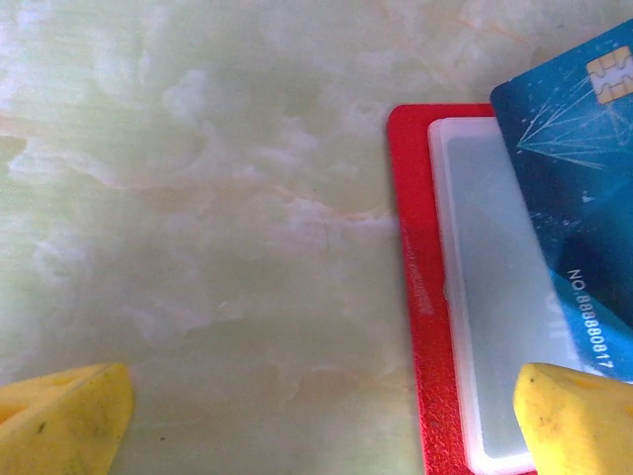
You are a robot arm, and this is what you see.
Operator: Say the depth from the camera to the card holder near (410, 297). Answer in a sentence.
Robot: The depth is 10.4cm.
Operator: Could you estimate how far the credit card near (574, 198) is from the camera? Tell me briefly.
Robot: Roughly 10.1cm.
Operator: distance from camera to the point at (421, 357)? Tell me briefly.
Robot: Depth: 10.3cm.
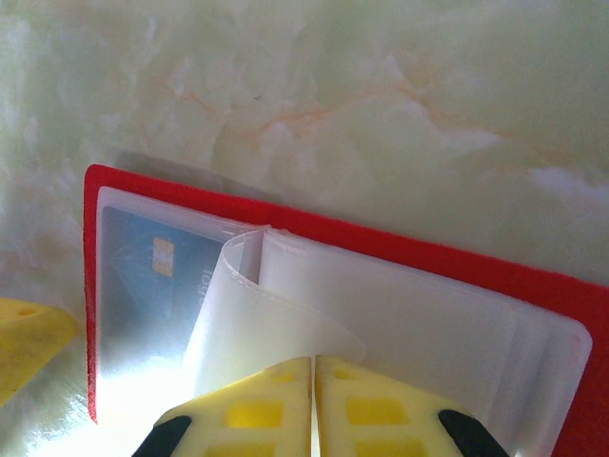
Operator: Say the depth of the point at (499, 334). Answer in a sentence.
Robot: The depth is 7.5cm.
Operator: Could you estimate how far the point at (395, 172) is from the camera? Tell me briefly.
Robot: Roughly 8.6cm.
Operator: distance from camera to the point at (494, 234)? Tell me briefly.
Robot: Depth: 7.8cm.
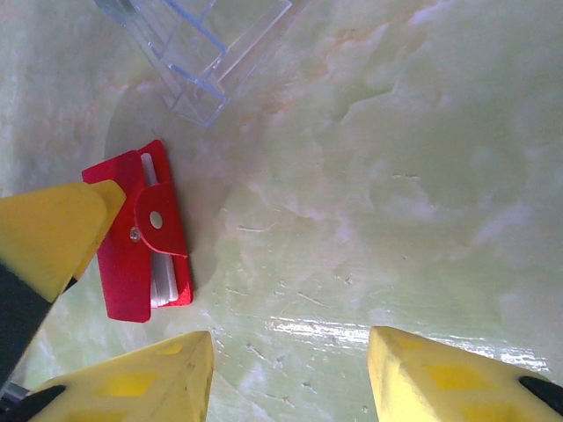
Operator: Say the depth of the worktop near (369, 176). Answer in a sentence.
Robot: The depth is 15.4cm.
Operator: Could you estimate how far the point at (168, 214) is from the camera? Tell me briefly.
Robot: Roughly 20.5cm.
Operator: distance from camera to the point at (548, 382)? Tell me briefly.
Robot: Depth: 6.3cm.
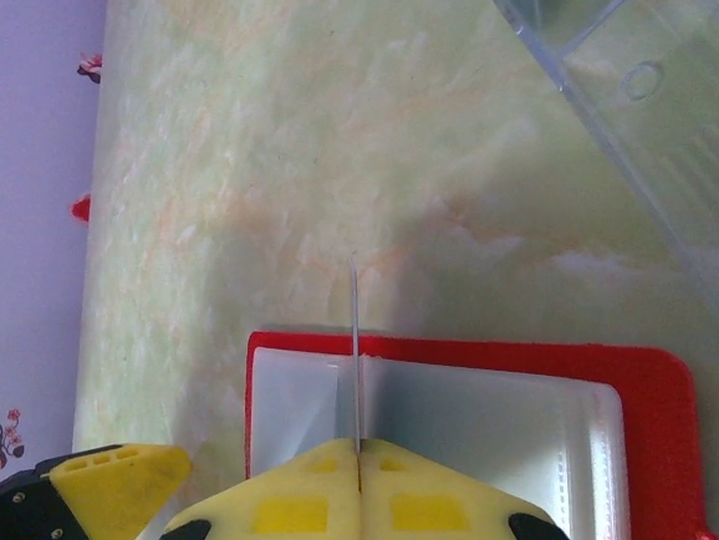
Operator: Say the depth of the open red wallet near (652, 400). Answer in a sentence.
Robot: The depth is 8.6cm.
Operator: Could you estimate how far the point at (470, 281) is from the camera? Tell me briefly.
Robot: Roughly 12.4cm.
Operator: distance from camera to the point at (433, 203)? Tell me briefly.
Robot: Depth: 13.5cm.
